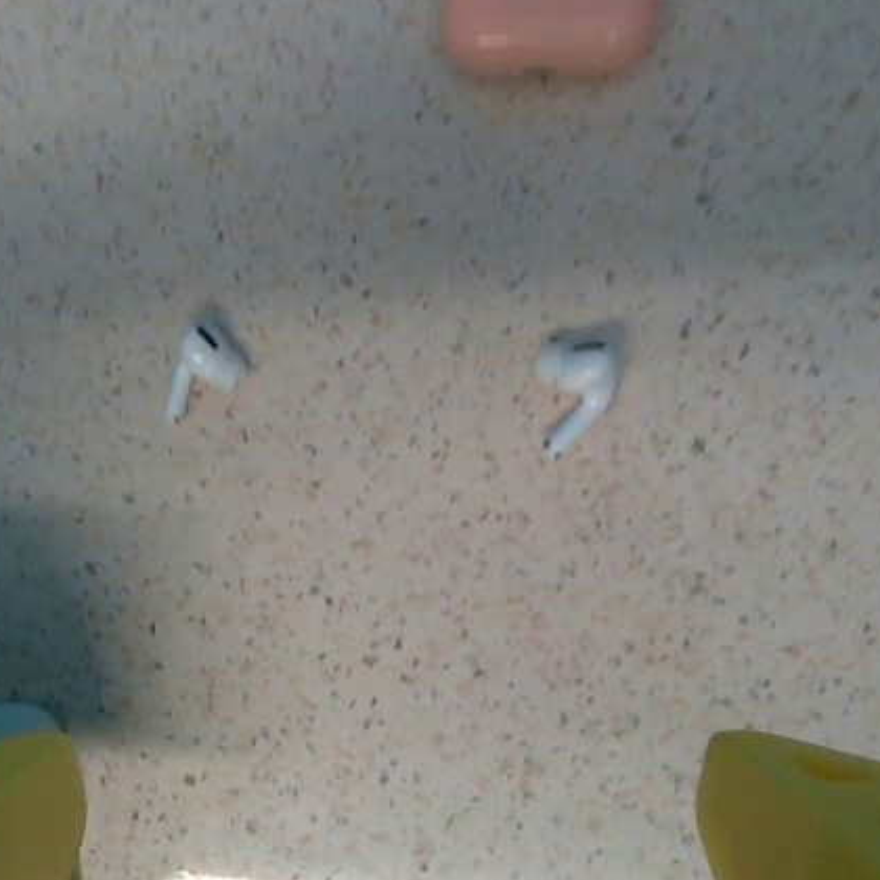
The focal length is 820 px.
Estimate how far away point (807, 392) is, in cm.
21.4
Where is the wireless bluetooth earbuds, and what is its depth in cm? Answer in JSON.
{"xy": [202, 361], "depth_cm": 24.5}
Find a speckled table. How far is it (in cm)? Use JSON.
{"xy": [793, 587], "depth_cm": 21.3}
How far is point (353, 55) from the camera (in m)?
0.25
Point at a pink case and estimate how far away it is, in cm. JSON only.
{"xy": [552, 11], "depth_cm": 21.4}
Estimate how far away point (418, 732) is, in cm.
23.7
